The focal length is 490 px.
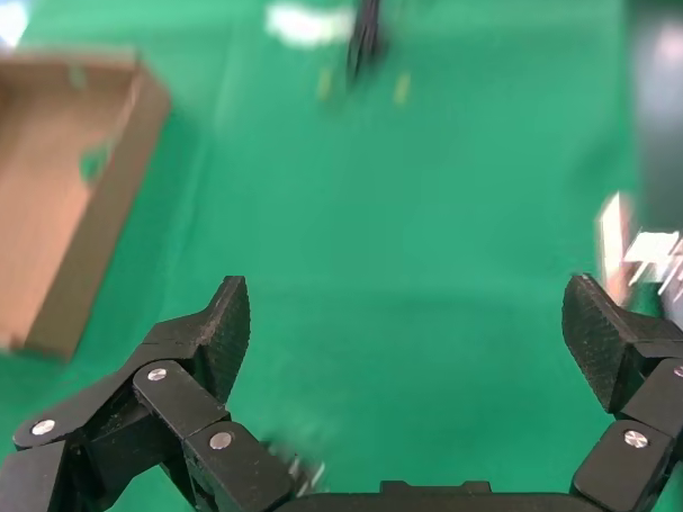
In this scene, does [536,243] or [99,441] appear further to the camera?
[536,243]

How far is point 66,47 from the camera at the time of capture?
1.635ft

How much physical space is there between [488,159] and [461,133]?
31 millimetres

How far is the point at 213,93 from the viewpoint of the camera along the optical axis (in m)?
0.442

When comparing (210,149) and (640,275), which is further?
(210,149)

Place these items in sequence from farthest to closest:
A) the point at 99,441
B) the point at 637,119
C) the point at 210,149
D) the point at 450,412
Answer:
the point at 210,149 → the point at 637,119 → the point at 450,412 → the point at 99,441

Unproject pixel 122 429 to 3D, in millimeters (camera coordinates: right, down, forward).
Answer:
(-44, 35, 100)

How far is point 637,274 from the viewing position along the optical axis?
0.315m

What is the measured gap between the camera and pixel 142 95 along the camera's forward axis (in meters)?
0.407

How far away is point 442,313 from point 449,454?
91 mm

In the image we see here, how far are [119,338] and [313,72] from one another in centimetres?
26.7

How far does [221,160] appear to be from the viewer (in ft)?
1.360

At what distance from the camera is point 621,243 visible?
1.064 ft

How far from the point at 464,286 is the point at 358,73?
208 millimetres

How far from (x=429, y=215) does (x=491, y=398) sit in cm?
13.6

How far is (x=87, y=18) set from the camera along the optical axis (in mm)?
510

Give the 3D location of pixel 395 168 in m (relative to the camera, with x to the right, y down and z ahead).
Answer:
(0.043, -0.068, 0.380)

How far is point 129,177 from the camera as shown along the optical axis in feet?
1.338

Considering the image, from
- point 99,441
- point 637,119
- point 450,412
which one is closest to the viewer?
point 99,441

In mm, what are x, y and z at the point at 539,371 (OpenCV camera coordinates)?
(128, 75, 306)

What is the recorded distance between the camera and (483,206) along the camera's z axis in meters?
0.354

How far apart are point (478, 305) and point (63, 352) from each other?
0.986 feet

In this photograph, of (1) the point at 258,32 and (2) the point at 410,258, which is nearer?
(2) the point at 410,258
